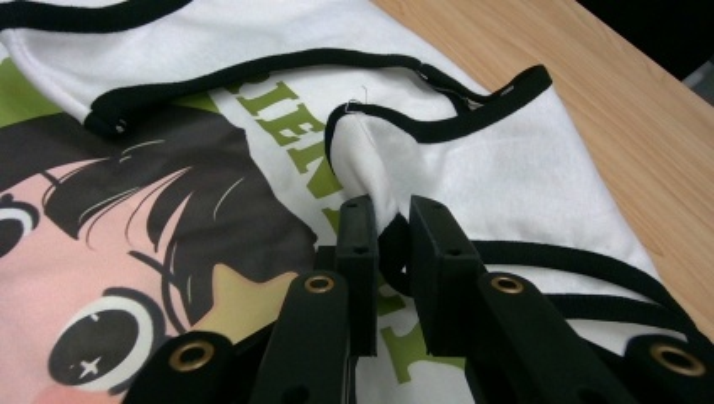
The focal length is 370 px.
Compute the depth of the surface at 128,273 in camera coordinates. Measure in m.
Depth: 0.104 m.
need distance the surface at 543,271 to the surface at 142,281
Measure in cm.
About 12.9 cm, straight-line.
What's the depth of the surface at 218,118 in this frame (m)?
The surface at 218,118 sits about 0.140 m away.
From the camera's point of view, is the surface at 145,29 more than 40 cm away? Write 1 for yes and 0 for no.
0
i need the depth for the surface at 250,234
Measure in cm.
12.0 cm from the camera.
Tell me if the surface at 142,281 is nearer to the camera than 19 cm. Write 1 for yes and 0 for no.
1
